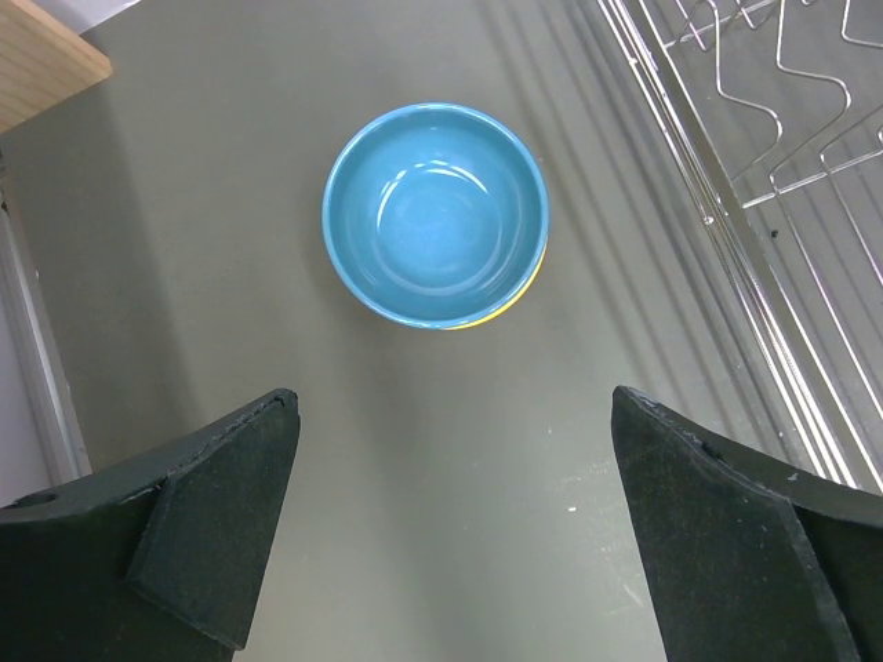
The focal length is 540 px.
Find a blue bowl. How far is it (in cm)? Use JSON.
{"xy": [436, 203], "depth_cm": 31.6}
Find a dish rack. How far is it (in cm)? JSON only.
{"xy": [762, 90], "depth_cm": 33.1}
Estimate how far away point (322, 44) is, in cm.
38.9
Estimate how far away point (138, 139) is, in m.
0.410
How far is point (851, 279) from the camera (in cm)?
31.3
